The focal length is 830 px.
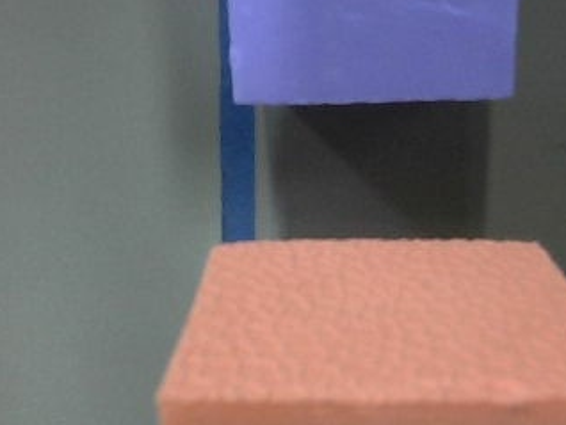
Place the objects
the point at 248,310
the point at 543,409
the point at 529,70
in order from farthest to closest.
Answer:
1. the point at 529,70
2. the point at 248,310
3. the point at 543,409

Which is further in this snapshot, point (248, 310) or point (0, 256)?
point (0, 256)

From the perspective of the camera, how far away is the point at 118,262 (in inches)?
8.49

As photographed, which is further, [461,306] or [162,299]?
[162,299]

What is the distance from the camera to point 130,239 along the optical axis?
214 mm

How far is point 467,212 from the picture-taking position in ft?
0.698

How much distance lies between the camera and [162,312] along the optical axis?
21.9cm

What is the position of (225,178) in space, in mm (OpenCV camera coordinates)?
(-14, -9, 210)

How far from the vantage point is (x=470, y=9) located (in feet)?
0.420

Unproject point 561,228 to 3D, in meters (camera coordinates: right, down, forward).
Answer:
(0.073, 0.004, 0.214)

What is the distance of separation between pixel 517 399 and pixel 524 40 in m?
0.127

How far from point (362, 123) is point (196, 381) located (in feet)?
0.388

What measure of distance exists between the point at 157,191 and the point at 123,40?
1.49 inches

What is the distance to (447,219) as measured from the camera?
213 mm

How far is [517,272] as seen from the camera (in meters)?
0.135

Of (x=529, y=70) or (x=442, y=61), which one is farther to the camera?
(x=529, y=70)

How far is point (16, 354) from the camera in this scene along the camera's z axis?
0.222m

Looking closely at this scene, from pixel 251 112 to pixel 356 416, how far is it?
121 millimetres

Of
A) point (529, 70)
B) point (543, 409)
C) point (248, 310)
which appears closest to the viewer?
point (543, 409)

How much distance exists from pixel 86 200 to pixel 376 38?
0.108 m

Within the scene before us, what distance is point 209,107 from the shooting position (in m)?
0.207

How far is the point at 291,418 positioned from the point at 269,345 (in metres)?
0.014

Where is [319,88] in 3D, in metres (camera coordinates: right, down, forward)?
(0.006, -0.020, 0.130)
